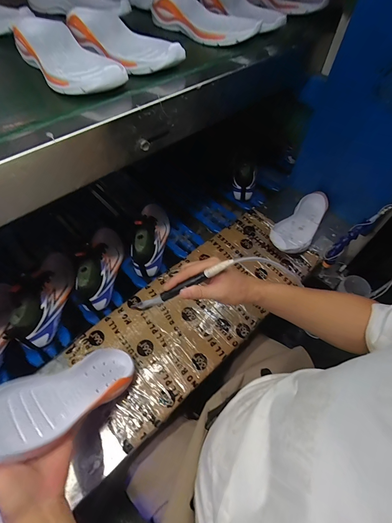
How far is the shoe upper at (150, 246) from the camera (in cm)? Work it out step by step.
Edge pixels: (157, 204), (140, 277)
Real size across the view ≈ 19.6 cm
Size in pixels = √((157 - 140)² + (277 - 204)²) = 75 px
Focal length ≈ 270 px
Depth = focal length · real size / size in pixels = 270 · 19.6 / 75 = 70.6 cm
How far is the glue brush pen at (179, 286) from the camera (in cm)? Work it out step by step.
Edge pixels: (137, 309), (235, 261)
Real size across the view ≈ 17.1 cm
Size in pixels = √((235 - 137)² + (309 - 261)²) = 109 px
Depth = focal length · real size / size in pixels = 270 · 17.1 / 109 = 42.4 cm
